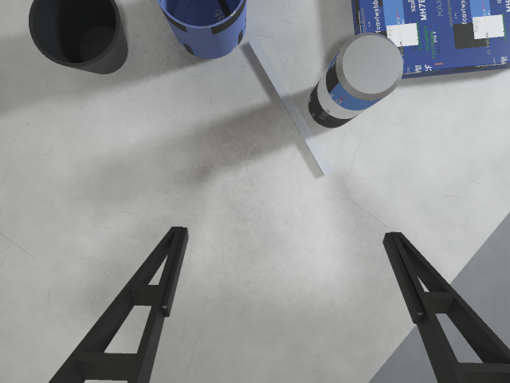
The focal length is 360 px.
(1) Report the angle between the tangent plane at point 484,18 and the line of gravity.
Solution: Around 90°
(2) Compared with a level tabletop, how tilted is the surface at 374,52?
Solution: Around 0°
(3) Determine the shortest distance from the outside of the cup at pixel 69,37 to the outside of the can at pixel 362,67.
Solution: Around 7.7 inches
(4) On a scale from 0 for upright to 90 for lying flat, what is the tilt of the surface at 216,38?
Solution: Around 1°
